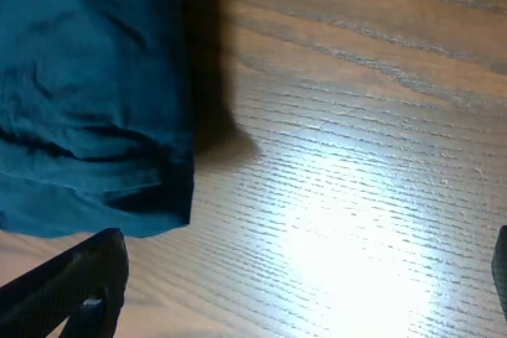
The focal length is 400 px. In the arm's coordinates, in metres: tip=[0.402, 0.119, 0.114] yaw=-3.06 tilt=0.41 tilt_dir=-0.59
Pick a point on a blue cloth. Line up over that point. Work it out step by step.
Blue cloth: pixel (51, 71)
Where the gripper would land: (386, 140)
Gap right in the image ≈ -0.170 m
Gap up in the image ≈ 0.035 m
Image right, in the arm's axes = (cos(yaw), sin(yaw)) = (cos(-3.06), sin(-3.06)) = (-0.997, -0.082)
Image up, in the arm's axes = (-sin(yaw), cos(yaw)) = (0.082, -0.997)
Move = gap right × image right + gap up × image up = -0.170 × (-0.997, -0.082) + 0.035 × (0.082, -0.997) = (0.172, -0.021) m
Target = tip + move = (0.402, 0.119) + (0.172, -0.021) = (0.574, 0.098) m
Length of the move = √(0.172² + (-0.021)²) = 0.173 m
Already lined up (within 0.02 m)? 0.173 ≥ 0.02, so no
